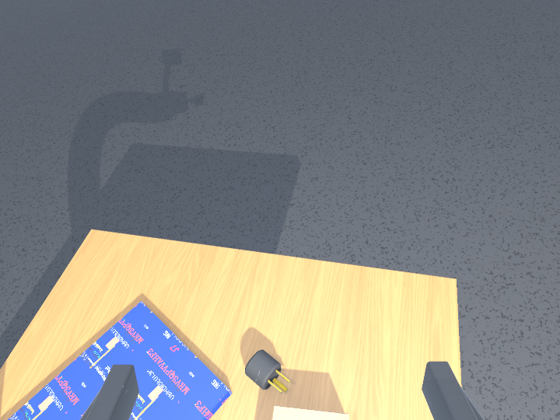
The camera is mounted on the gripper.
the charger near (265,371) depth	40 centimeters.
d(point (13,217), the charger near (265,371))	165 centimeters.
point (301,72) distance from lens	209 centimeters.
